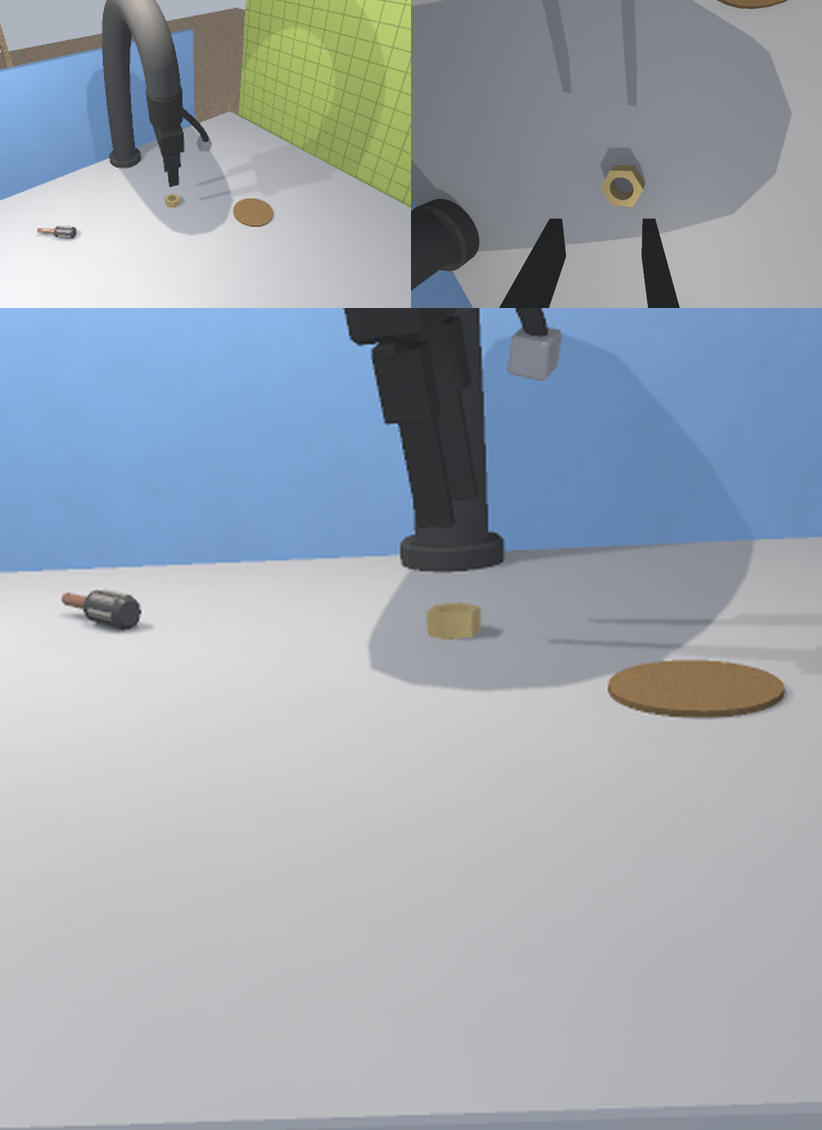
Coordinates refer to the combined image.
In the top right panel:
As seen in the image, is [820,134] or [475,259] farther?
[475,259]

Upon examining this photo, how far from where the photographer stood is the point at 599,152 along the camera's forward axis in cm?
18.5

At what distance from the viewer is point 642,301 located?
0.696 feet

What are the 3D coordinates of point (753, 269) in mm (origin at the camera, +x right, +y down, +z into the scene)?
(120, 101, 176)

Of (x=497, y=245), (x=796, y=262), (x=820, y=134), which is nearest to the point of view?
(x=820, y=134)

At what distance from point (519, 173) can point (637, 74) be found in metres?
0.15

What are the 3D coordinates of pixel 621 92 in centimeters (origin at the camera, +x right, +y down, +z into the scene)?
(0.5, -5.1, 16.8)

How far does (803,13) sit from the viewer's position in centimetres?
13.0

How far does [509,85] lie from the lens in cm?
19.1

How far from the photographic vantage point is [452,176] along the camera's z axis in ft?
0.77

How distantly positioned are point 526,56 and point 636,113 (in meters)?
0.11

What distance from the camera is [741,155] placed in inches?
6.20

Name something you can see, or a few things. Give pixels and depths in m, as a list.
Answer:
- nut (618,194): 0.180 m

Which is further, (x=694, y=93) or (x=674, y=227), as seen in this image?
(x=674, y=227)

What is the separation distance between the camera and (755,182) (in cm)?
15.9

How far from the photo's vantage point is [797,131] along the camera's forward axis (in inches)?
5.71

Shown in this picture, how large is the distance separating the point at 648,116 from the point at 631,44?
58 mm

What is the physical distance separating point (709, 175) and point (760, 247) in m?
0.08
